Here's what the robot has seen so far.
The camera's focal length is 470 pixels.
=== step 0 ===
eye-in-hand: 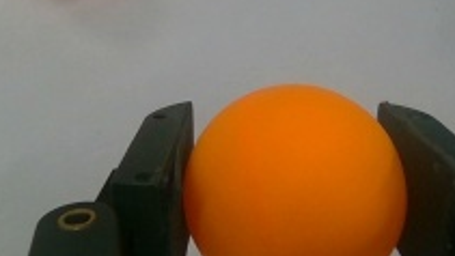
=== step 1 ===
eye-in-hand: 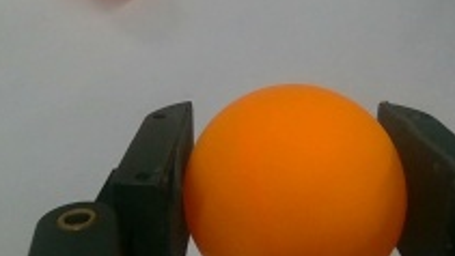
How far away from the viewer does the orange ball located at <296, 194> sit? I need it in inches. 3.0 inches.
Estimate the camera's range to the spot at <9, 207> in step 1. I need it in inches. 7.8 inches.
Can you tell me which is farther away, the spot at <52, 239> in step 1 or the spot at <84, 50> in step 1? The spot at <84, 50> in step 1.
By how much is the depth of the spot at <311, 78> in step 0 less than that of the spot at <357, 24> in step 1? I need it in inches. 3.0 inches.
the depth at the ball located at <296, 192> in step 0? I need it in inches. 3.0 inches.
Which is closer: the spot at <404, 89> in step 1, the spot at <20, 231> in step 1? The spot at <20, 231> in step 1.
